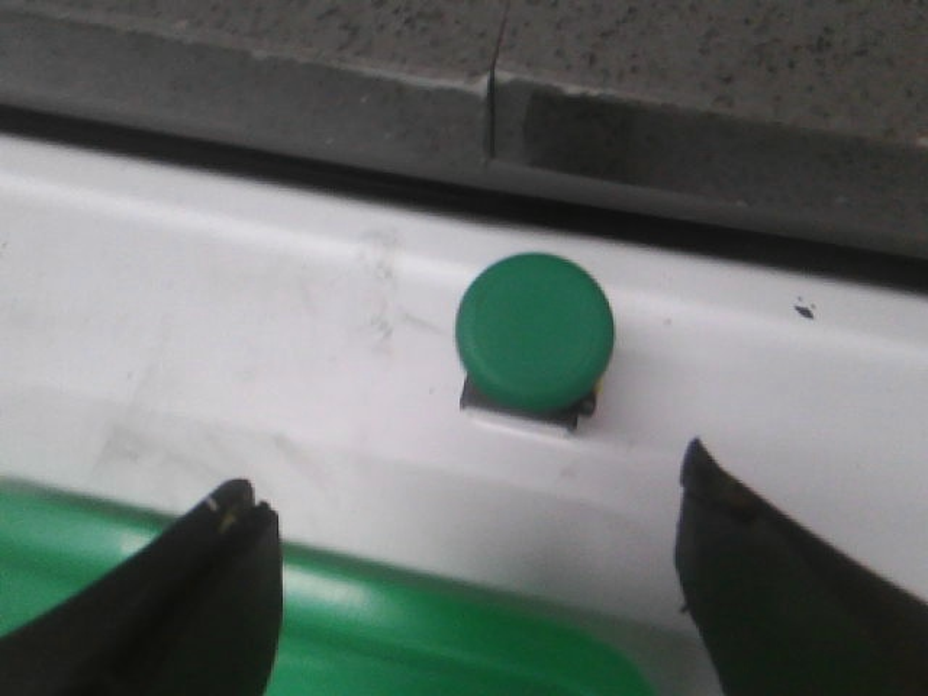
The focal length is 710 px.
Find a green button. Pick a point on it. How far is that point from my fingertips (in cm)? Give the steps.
Where the fingertips would meet: at (478, 527), depth ≈ 11.7 cm
Green button: at (537, 329), depth ≈ 17.1 cm
Forward = object depth - fingertip depth = 17.1 - 11.7 = 5.4 cm
Right of the fingertips ≈ 1.6 cm
Down from the fingertips ≈ -3.2 cm
Straight-line distance = √(forward² + right² + down²) = √(5.4² + 1.6² + (-3.2)²) = 6.5 cm
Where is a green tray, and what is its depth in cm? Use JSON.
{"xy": [371, 630], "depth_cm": 19.0}
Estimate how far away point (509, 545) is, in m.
0.221
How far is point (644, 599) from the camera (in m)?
0.216
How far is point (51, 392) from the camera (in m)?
0.243
